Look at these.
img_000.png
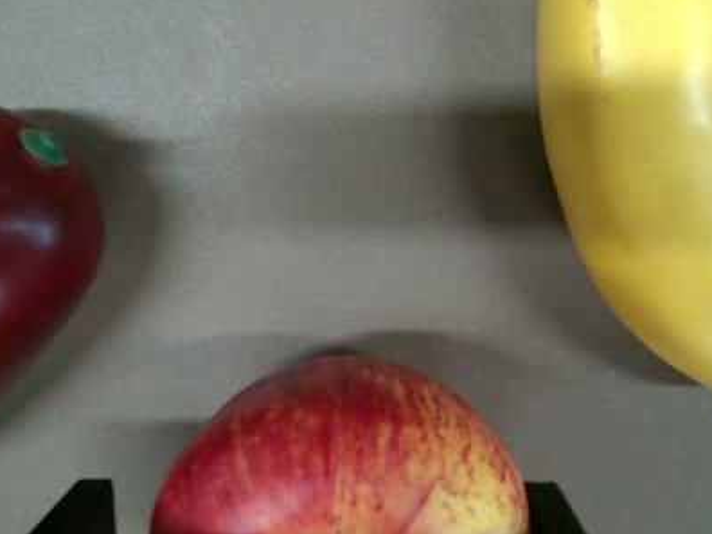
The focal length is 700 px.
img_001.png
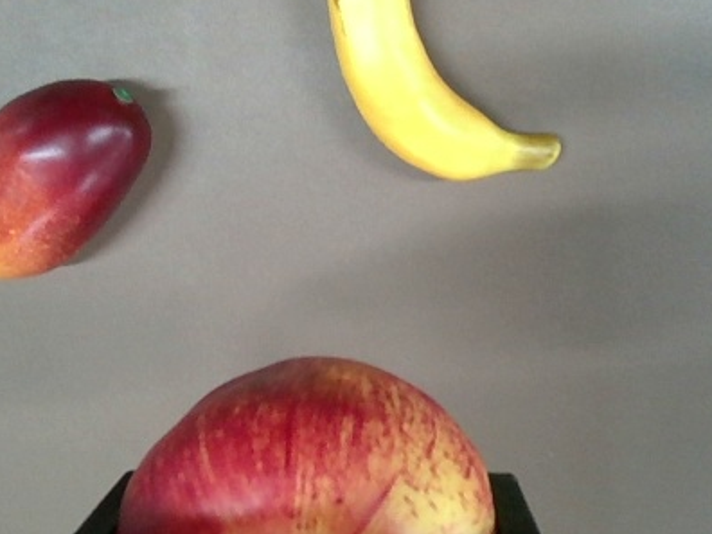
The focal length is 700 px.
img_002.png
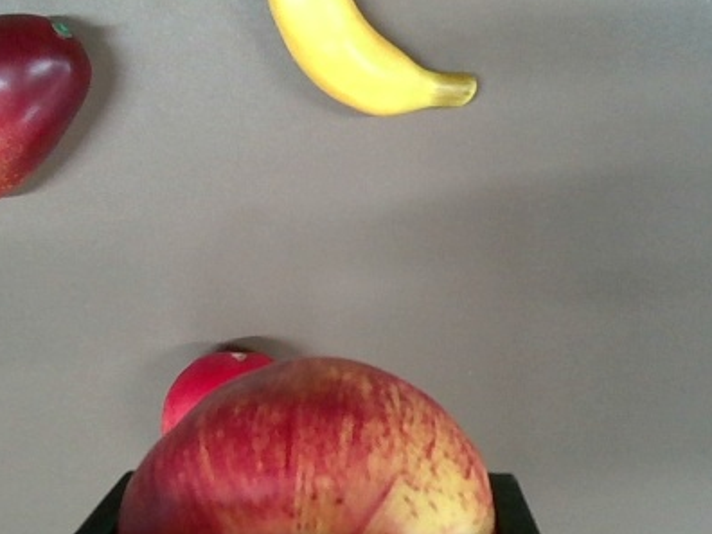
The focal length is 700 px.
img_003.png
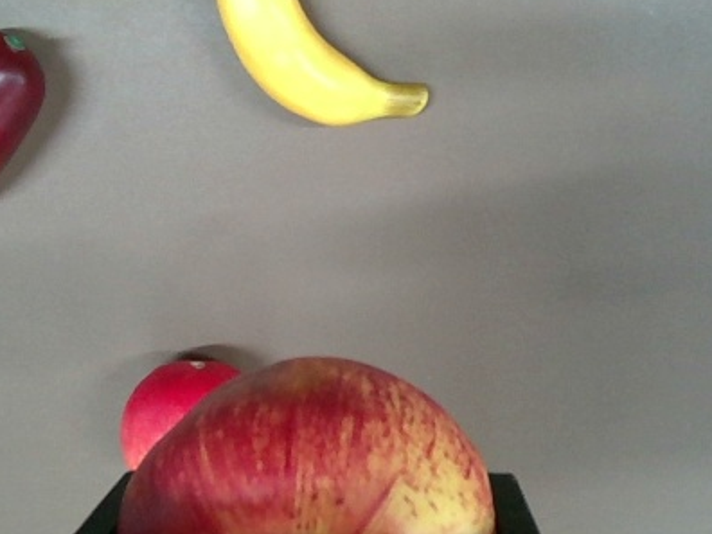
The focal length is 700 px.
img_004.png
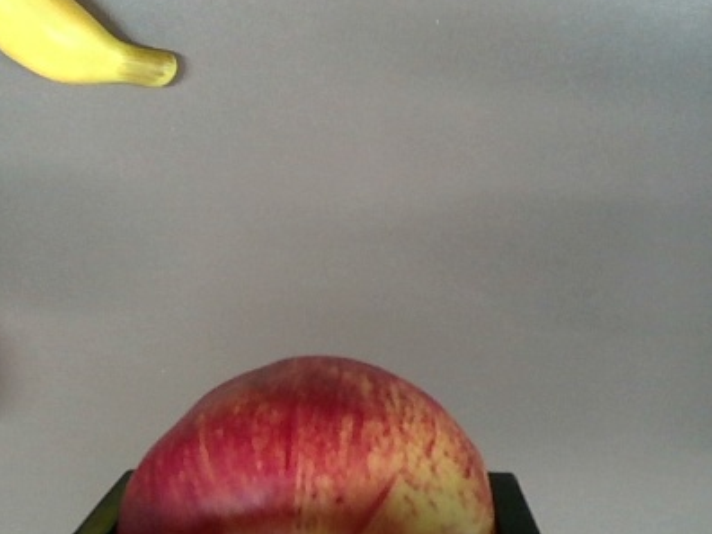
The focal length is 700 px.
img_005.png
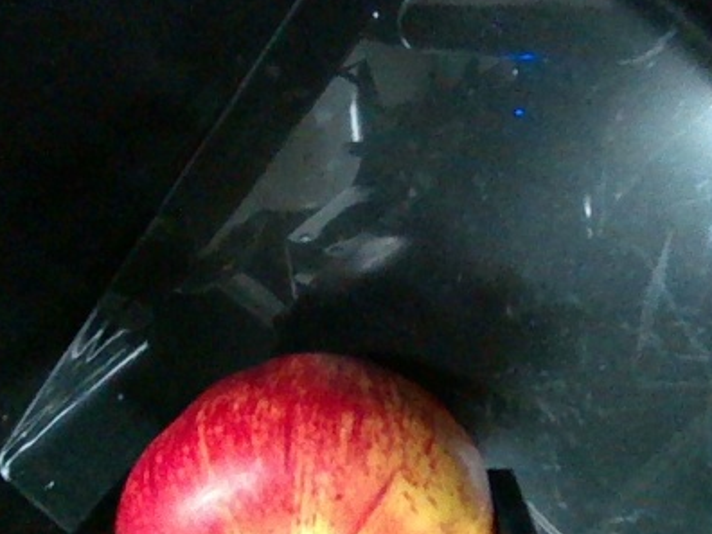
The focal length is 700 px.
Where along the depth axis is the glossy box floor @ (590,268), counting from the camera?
~151 millimeters

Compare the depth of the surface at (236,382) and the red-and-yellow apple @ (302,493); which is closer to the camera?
The red-and-yellow apple @ (302,493)

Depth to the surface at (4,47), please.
~85 millimeters

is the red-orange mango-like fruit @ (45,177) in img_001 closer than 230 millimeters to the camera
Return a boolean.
False

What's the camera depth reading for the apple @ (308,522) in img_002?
~118 millimeters

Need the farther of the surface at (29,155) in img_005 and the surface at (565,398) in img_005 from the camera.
The surface at (565,398) in img_005

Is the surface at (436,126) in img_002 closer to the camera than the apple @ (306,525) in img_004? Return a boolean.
False

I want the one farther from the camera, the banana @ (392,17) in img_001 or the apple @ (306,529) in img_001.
The banana

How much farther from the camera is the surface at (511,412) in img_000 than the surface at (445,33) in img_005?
33 millimeters

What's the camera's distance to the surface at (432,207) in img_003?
~399 millimeters

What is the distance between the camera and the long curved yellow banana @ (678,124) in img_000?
~124 millimeters

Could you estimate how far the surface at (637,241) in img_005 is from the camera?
~146 millimeters

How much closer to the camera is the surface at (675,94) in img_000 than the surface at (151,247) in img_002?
281 millimeters

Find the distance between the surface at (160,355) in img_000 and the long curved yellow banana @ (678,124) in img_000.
~130 millimeters

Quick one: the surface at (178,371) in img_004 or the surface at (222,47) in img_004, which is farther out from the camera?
The surface at (178,371) in img_004

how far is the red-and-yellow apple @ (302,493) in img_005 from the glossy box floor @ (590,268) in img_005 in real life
~78 millimeters

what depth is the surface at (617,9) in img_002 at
~357 millimeters

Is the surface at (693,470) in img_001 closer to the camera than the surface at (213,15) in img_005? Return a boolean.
False

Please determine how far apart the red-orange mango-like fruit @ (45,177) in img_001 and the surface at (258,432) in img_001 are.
~230 millimeters

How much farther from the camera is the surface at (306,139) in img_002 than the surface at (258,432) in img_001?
258 millimeters

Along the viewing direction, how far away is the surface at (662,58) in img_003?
~374 millimeters

